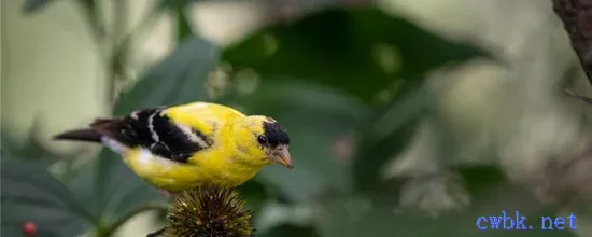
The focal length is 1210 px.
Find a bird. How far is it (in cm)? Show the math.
Position in the image: (189, 144)
Opposite edges: (54, 136), (289, 149)
Apparent size = √((289 − 54)² + (149 − 136)²) = 235 px
True size ≈ 12.0 cm
Depth = focal length × true size / apparent size = 1210 × 12.0 / 235 = 61.8 cm
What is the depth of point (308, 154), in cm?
93.0
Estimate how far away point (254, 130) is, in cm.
56.1
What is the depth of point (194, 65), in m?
0.77
